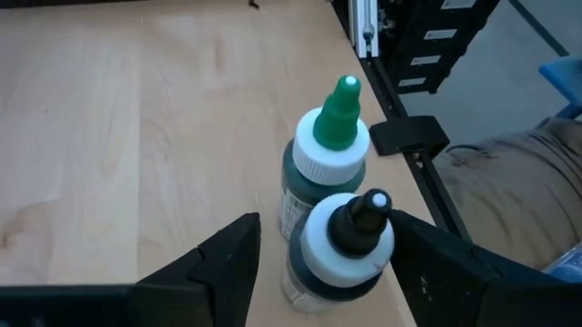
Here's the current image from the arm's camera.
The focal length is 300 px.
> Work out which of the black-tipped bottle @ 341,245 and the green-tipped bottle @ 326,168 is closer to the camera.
black-tipped bottle
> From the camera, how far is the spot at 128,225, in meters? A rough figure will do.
0.17
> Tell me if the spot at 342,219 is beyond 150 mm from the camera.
no
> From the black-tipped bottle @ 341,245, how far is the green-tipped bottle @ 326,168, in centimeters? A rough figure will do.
3
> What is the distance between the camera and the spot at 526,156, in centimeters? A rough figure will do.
47
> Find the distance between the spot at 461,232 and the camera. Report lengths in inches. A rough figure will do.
7
